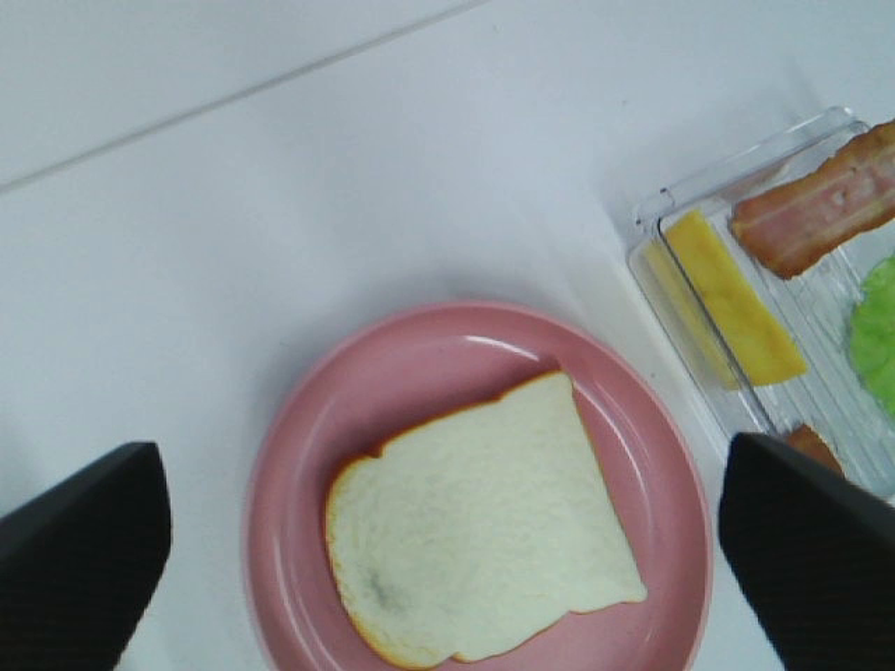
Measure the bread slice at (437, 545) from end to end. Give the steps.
Actual size: about 12.9 cm
Endpoints: (337, 583), (603, 483)
Apparent size = sqrt((603 - 337)^2 + (583 - 483)^2) = 284 px
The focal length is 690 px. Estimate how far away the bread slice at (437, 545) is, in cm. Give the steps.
Distance = focal length * actual size / apparent size = 690 * 12.9 / 284 = 31.3 cm
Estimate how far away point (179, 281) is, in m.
0.35
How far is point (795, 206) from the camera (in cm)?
35.5
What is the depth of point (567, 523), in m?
0.32
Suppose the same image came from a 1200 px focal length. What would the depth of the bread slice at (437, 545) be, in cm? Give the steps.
Distance = focal length * actual size / apparent size = 1200 * 12.9 / 284 = 54.5 cm
